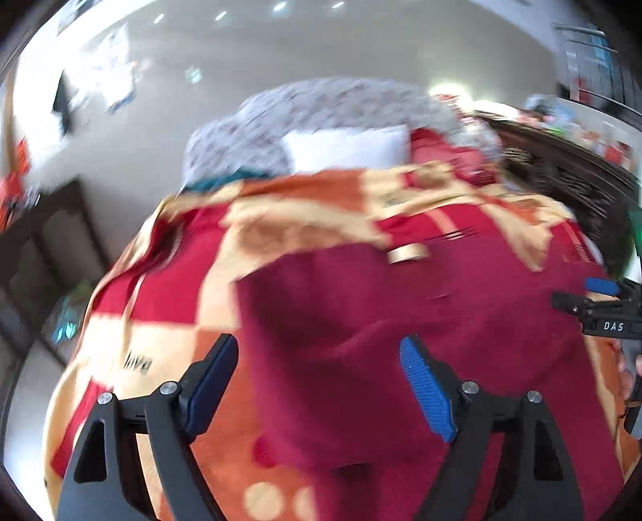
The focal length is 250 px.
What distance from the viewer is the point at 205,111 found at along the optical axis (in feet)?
2.901

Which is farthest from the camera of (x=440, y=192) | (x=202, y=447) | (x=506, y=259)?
(x=440, y=192)

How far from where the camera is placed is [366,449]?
15.4cm

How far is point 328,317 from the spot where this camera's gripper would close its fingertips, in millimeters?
102

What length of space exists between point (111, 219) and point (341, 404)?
1659mm

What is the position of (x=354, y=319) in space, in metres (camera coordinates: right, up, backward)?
(0.033, -0.047, -0.233)

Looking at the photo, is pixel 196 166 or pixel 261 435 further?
pixel 196 166

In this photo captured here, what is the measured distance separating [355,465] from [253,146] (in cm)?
88.3

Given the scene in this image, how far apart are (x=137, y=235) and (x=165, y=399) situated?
468 millimetres

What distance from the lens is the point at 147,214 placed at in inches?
45.13

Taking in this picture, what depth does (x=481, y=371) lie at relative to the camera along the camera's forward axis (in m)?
0.188

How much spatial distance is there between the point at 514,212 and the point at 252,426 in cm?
70.4

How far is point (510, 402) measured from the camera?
5.7 centimetres

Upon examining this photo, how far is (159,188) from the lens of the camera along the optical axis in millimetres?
1073

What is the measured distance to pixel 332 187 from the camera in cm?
47.3

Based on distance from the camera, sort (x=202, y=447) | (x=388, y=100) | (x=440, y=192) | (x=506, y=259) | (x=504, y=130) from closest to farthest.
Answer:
(x=202, y=447) → (x=506, y=259) → (x=440, y=192) → (x=388, y=100) → (x=504, y=130)

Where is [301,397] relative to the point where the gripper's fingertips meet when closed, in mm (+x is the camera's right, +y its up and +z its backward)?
(-15, -69, -51)

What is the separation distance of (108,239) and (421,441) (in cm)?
182.3

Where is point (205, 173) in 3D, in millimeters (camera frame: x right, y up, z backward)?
(-405, 341, -756)

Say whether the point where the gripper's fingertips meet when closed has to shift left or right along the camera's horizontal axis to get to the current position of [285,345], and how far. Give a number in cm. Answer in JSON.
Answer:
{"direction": "left", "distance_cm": 2.9}

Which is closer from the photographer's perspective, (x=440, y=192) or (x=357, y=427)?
(x=357, y=427)

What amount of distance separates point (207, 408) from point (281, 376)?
0.122 m

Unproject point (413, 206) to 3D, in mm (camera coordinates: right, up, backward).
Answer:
(182, 126, -449)

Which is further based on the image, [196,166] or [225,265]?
[196,166]

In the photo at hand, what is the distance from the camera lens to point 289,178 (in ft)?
1.544

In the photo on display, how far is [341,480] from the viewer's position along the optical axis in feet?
0.461

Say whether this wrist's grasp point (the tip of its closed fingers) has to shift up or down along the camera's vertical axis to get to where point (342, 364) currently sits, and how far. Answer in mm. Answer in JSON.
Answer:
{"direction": "down", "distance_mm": 47}
